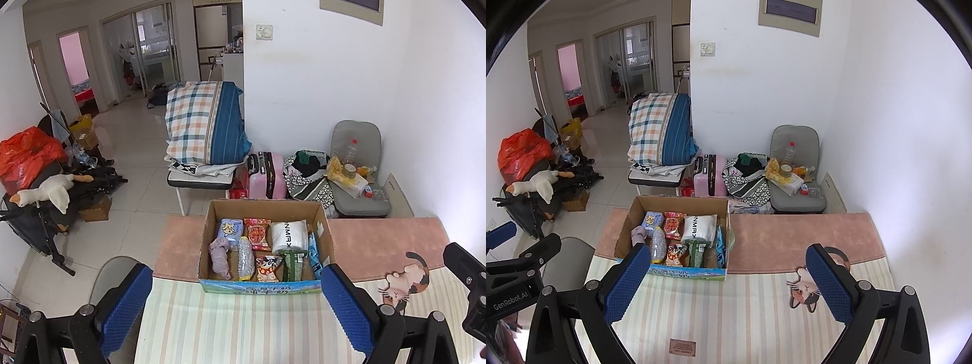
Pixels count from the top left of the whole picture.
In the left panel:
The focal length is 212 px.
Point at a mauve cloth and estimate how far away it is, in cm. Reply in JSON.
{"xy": [220, 257], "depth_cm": 56.0}
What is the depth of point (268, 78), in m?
1.038
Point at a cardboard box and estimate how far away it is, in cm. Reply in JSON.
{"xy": [325, 228], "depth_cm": 57.1}
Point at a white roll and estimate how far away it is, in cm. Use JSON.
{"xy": [288, 236], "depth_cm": 58.5}
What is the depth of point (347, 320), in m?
0.078
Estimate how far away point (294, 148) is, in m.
1.358
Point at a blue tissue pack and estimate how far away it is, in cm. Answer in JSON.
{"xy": [231, 230], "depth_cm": 64.0}
